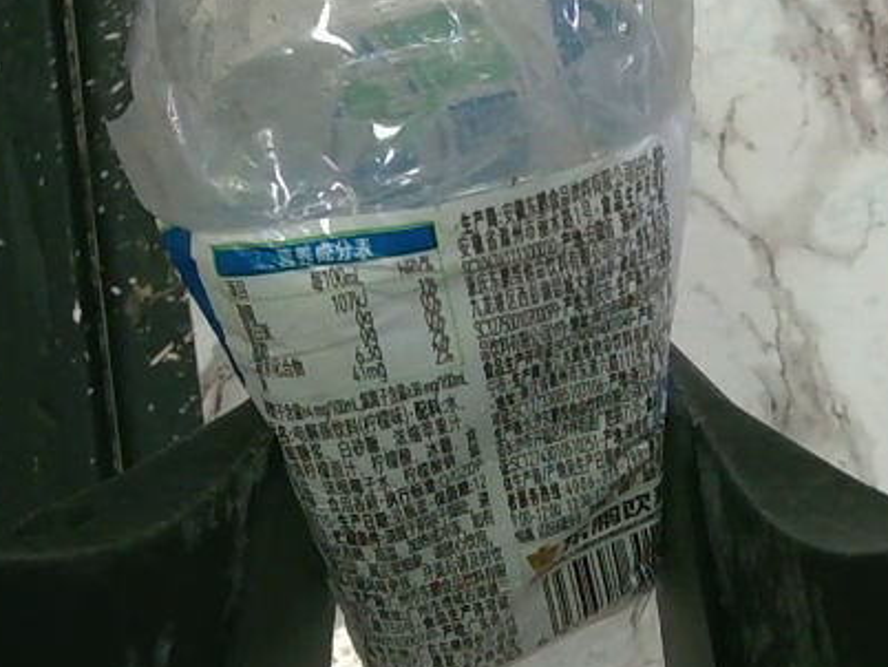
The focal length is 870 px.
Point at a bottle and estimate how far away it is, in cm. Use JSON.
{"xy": [403, 138], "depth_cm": 7.9}
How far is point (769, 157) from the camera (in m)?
0.306
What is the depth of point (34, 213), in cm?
29.7
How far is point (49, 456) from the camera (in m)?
0.288
